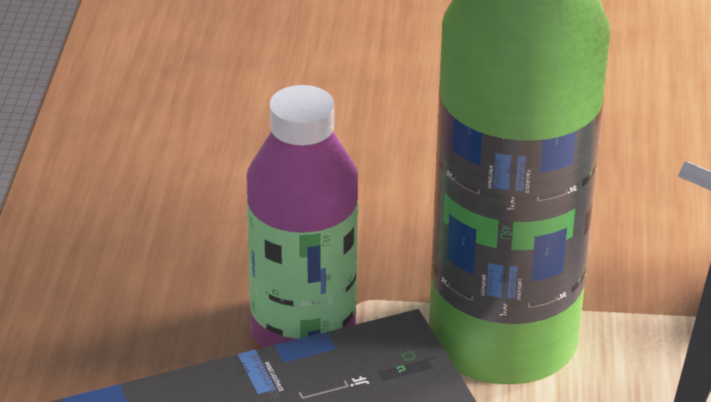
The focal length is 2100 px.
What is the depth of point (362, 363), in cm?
100.9
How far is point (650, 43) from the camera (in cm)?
126.9
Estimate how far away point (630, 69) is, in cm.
124.8
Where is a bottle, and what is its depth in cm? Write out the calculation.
Pixel: (302, 223)
Edges: (247, 216), (357, 216)
Size in the image = 357 - 247 = 110 px
True size ~ 5.3 cm
Distance from the camera = focal length * true size / size in the image = 2100 * 5.3 / 110 = 101.2 cm
